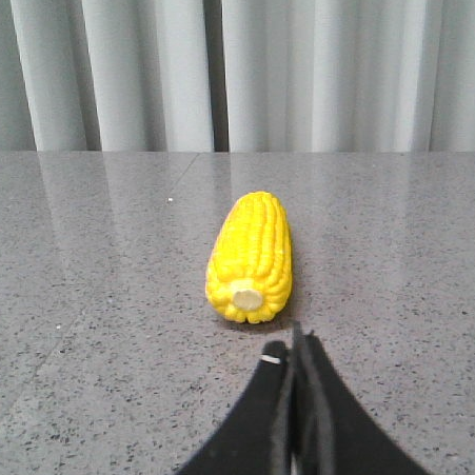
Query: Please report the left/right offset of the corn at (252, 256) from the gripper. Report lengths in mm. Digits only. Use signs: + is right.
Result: -23
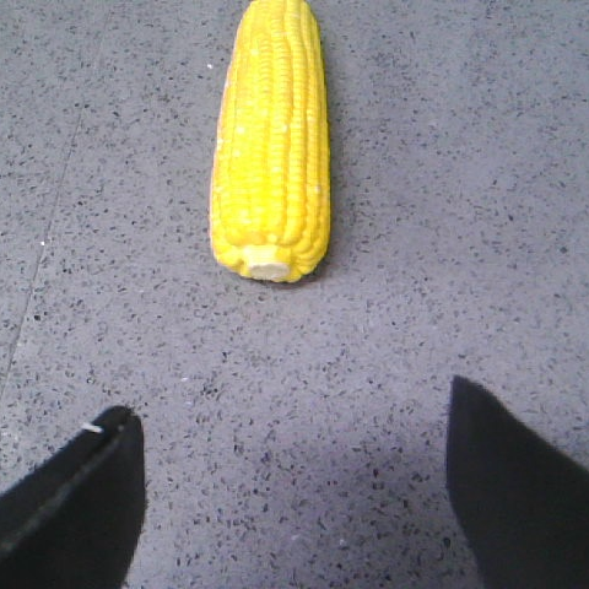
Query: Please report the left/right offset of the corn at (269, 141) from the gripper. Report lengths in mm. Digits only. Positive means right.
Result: -12
